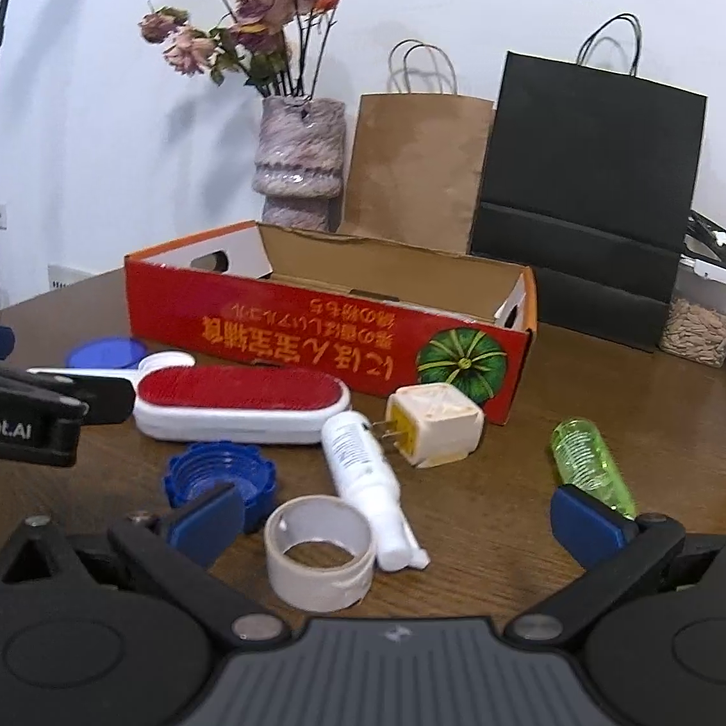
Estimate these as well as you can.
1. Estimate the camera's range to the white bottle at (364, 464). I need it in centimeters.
22.1 centimeters.
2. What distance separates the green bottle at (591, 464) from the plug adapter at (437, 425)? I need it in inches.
About 3.5 inches.
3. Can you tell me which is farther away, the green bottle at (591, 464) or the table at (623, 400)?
That's the table.
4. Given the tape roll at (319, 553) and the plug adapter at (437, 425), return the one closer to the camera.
The tape roll is closest.
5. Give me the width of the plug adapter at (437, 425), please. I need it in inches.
Best guess: 2.3 inches.
